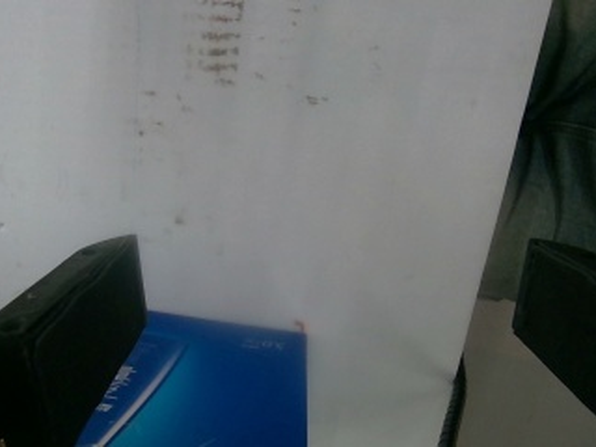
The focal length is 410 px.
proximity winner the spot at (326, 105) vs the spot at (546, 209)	The spot at (326, 105)
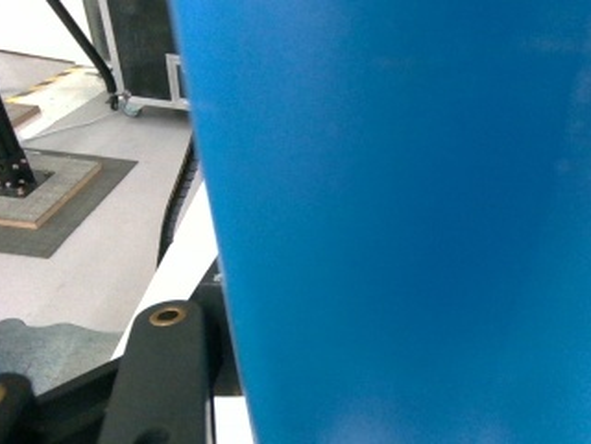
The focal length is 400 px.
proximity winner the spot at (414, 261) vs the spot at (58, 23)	The spot at (414, 261)
